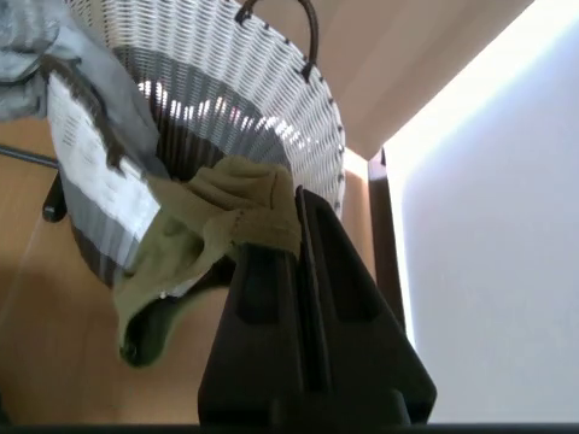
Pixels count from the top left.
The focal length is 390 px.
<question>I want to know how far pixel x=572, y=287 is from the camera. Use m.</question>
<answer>0.632 meters.</answer>
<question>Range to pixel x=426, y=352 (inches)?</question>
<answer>33.7 inches.</answer>
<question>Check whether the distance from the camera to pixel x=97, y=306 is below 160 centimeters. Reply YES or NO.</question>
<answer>YES.</answer>
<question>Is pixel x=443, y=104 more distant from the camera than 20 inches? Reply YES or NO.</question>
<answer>YES.</answer>
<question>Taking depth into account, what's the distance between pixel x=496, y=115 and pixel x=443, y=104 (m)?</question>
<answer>0.166 meters.</answer>
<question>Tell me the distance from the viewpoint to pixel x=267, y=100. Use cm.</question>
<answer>64.2 centimeters.</answer>
